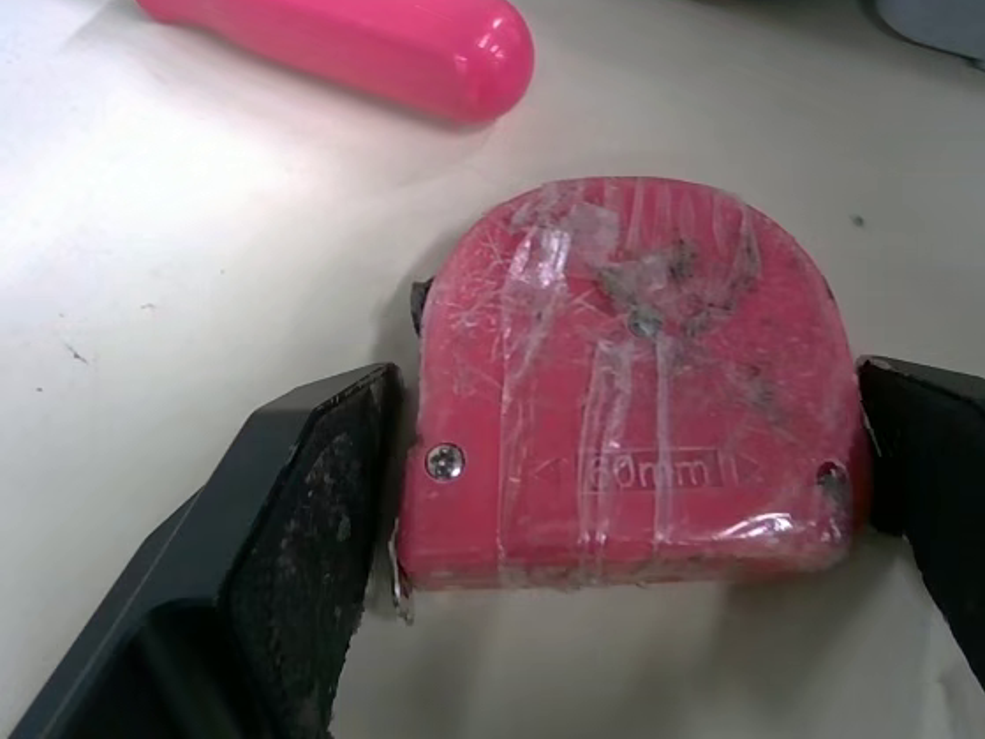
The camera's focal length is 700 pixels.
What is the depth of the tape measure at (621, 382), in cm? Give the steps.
True size ≈ 5.5 cm
Opposite edges: (417, 404), (851, 358)
Size in the image = √((851 - 417)² + (404 - 358)²) = 436 px
Depth = focal length · true size / size in the image = 700 · 5.5 / 436 = 8.8 cm
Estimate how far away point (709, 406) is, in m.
0.083
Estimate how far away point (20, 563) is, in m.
0.091
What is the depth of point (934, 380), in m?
0.083
